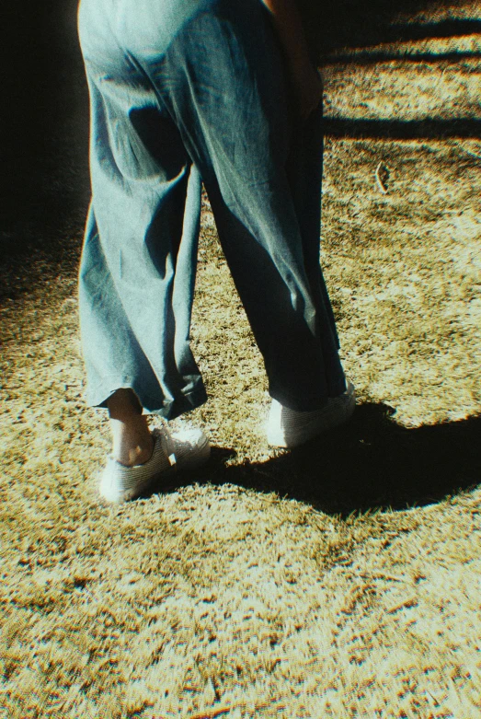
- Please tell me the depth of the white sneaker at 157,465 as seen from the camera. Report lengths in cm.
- Along the camera's viewing axis, the white sneaker at 157,465 is 152.0 centimeters out.
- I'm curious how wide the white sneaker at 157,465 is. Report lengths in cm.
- The real-world width of the white sneaker at 157,465 is close to 9.0 centimeters.
